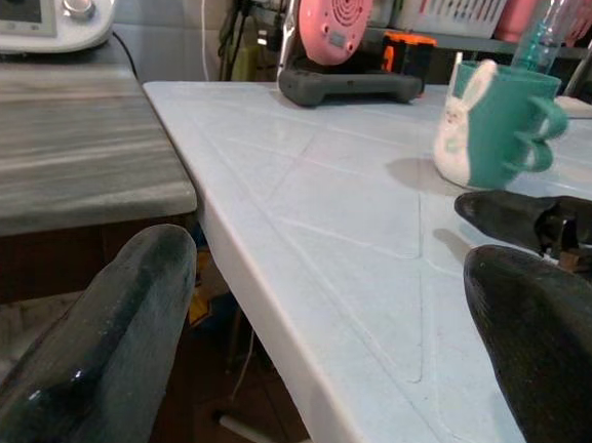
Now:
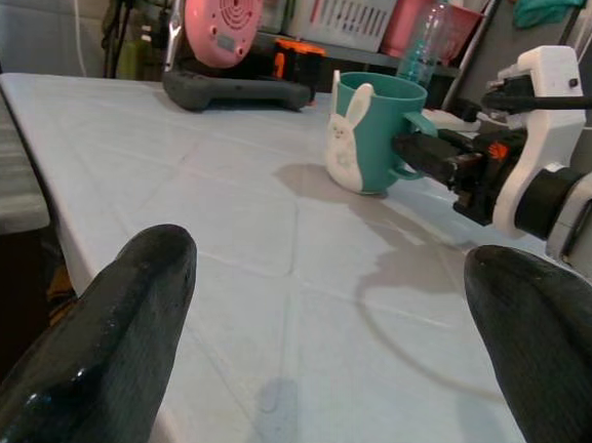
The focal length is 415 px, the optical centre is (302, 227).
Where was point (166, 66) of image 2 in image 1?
[279, 66]
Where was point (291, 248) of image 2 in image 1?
[418, 234]
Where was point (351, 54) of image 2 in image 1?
[462, 43]
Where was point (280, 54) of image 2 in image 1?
[389, 48]
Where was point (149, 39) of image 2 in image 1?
[264, 43]
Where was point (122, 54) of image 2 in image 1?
[237, 60]
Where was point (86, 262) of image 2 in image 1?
[235, 242]
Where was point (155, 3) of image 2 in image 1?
[270, 9]
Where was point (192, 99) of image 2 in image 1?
[307, 96]
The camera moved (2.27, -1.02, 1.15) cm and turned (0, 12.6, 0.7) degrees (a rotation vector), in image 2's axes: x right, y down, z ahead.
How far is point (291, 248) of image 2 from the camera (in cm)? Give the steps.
Match in image 1: (418, 234)
Lens distortion: small
With the camera's turn undone = (418, 234) rotated by (0, -12.6, -0.7) degrees = (324, 233)
Parallax in x = 324 - 291 = 33 px
Pixels from centre = 324 - 302 = 22 px
Depth = (focal length · move right - pixels from centre · move ahead) / parallax = (415 · 2.27 - 22 · 1.15) / 33 = (942.05 - 25.3) / 33 = 916.75 / 33 = 27.8 cm
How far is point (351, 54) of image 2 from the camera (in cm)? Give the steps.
Match in image 1: (462, 43)
Lens distortion: small
With the camera's turn undone = (462, 43) rotated by (0, -12.6, -0.7) degrees = (362, 52)
Parallax in x = 362 - 351 = 11 px
Pixels from centre = 362 - 302 = 60 px
Depth = (focal length · move right - pixels from centre · move ahead) / parallax = (415 · 2.27 - 60 · 1.15) / 11 = (942.05 - 69) / 11 = 873.05 / 11 = 79.4 cm
